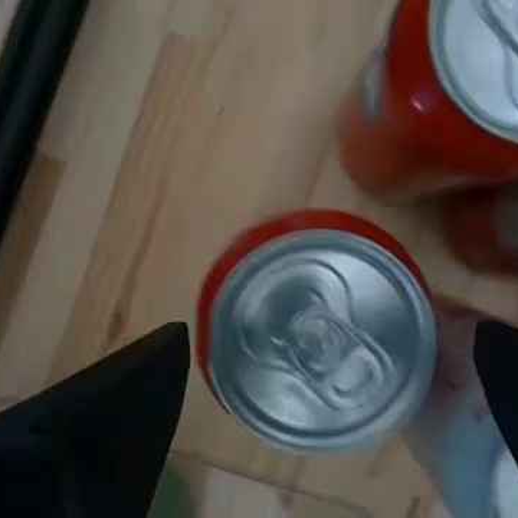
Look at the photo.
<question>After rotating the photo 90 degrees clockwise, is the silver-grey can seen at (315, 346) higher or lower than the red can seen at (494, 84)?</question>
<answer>higher</answer>
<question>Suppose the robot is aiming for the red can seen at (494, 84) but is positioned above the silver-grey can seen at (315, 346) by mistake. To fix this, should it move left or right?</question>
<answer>right</answer>
